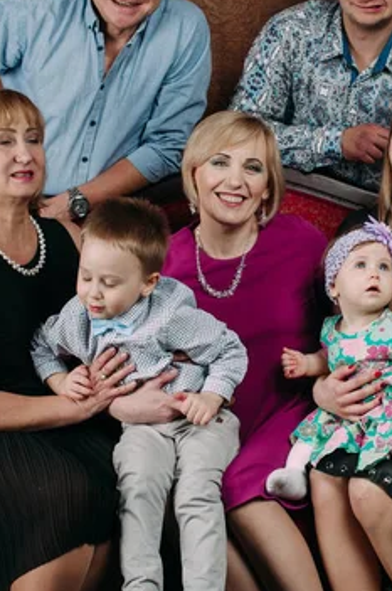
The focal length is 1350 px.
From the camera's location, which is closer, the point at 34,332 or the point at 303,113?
the point at 34,332

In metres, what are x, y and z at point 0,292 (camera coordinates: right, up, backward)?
(-0.41, 0.01, -2.84)

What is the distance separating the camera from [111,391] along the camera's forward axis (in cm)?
277

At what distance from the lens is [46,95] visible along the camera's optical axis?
12.1 ft

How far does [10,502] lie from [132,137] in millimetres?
1351

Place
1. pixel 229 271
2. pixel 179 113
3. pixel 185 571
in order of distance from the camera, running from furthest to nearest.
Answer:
pixel 179 113, pixel 229 271, pixel 185 571

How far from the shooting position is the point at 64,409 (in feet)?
9.10

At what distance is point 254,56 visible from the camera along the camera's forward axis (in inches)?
147

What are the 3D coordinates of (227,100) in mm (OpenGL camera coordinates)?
(99, 603, -4193)

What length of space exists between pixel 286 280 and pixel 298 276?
0.10 ft

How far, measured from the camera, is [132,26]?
3612 millimetres

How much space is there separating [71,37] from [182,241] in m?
0.79

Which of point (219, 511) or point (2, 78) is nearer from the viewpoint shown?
point (219, 511)

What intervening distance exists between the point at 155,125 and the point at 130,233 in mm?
987

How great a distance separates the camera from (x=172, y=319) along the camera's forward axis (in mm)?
2780

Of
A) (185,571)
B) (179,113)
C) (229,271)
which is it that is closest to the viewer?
(185,571)

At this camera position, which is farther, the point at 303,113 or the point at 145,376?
the point at 303,113

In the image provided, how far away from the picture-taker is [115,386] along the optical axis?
279 cm

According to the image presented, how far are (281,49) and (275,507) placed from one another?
4.75 feet

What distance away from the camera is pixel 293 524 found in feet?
9.22

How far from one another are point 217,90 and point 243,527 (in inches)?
70.0

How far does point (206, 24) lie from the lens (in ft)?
12.2

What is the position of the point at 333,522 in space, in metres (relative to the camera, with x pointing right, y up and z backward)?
(0.28, -0.46, -2.74)
